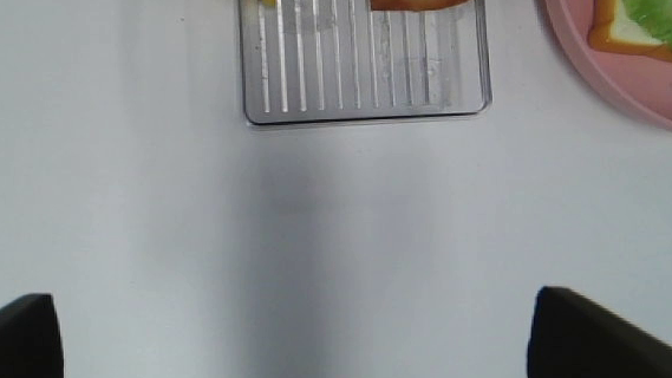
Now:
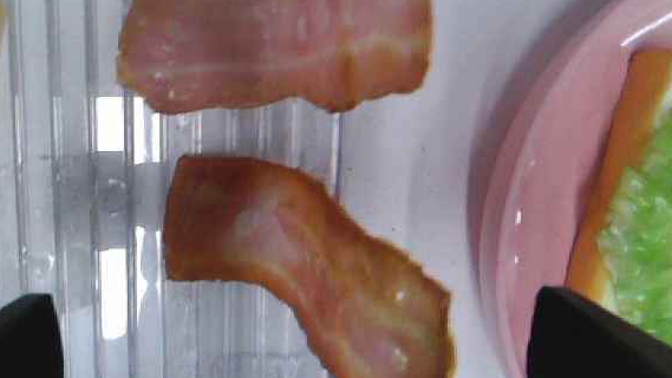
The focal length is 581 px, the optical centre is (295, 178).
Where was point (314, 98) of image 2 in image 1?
out of view
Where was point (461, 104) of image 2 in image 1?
out of view
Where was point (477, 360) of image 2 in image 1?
[550, 66]
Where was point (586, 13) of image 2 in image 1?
out of view
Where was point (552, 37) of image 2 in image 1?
out of view
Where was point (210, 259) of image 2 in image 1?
out of view
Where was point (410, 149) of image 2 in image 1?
out of view
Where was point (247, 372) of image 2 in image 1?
[417, 69]
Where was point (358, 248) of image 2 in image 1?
out of view
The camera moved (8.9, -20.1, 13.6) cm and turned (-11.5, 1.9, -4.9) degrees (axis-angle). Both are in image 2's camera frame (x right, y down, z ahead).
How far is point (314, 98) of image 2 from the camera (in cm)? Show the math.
Match in image 1: out of view, so can't triangulate
Depth by eye ~ 16.5 cm
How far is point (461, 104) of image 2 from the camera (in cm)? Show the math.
Match in image 1: out of view, so can't triangulate
Depth by eye ~ 20.7 cm
